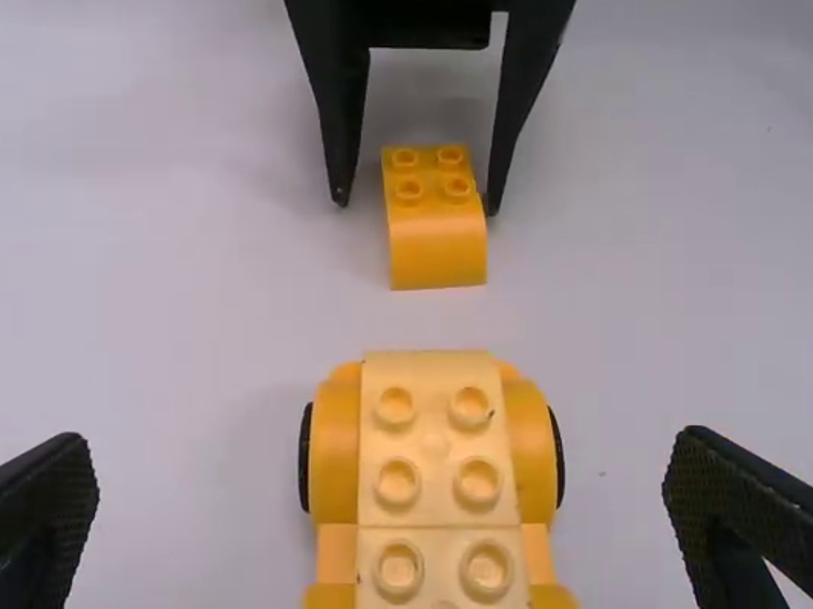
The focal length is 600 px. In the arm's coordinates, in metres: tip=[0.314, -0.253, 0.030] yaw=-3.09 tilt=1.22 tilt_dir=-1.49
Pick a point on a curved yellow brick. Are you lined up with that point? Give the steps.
Curved yellow brick: at (530, 432)
Going straight down, the gripper lands at: (392, 526)
Offset right in the picture ~ 0.030 m
Offset up in the picture ~ 0.020 m
Picture right, in the arm's axes = (cos(yaw), sin(yaw)) = (cos(-3.09), sin(-3.09)) = (-0.999, -0.052)
Picture up, in the arm's axes = (-sin(yaw), cos(yaw)) = (0.052, -0.999)
Move = offset right * picture right + offset up * picture up = 0.030 * (-0.999, -0.052) + 0.020 * (0.052, -0.999) = (-0.029, -0.022) m
New position = tip + move = (0.314, -0.253) + (-0.029, -0.022) = (0.285, -0.275) m
Distance to move = sqrt((-0.029)**2 + (-0.022)**2) = 0.036 m
Lined up (within 0.02 m)? 0.036 >= 0.02, so no
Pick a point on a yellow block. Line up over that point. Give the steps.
Yellow block: at (435, 218)
Going straight down, the gripper lands at: (392, 526)
Offset right in the picture ~ 0.015 m
Offset up in the picture ~ 0.100 m
Picture right, in the arm's axes = (cos(yaw), sin(yaw)) = (cos(-3.09), sin(-3.09)) = (-0.999, -0.052)
Picture up, in the arm's axes = (-sin(yaw), cos(yaw)) = (0.052, -0.999)
Move = offset right * picture right + offset up * picture up = 0.015 * (-0.999, -0.052) + 0.100 * (0.052, -0.999) = (-0.010, -0.101) m
New position = tip + move = (0.314, -0.253) + (-0.010, -0.101) = (0.304, -0.354) m
Distance to move = sqrt((-0.010)**2 + (-0.101)**2) = 0.101 m
Lined up to begin with (within 0.02 m)? 0.101 >= 0.02, so no
